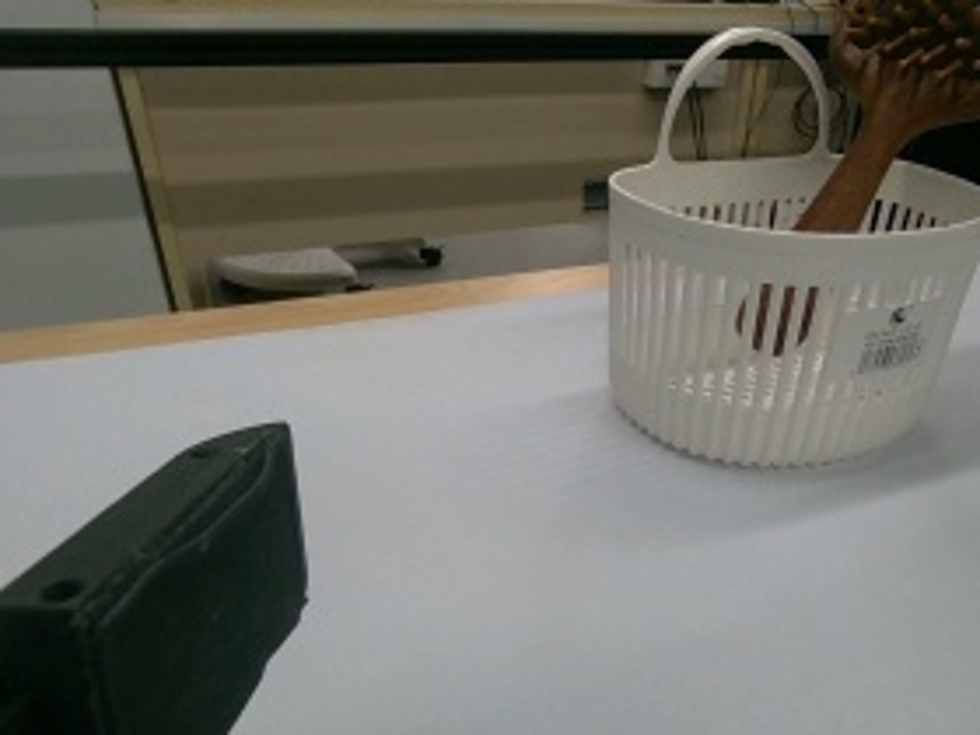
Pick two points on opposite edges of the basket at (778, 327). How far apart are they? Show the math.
Real size ≈ 15.3 cm
Edges: (623, 173), (934, 376)
Size in pixels = √((934 - 623)² + (376 - 173)²) = 371 px
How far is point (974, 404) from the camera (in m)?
0.363
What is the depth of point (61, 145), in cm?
115.8
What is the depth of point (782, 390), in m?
0.287
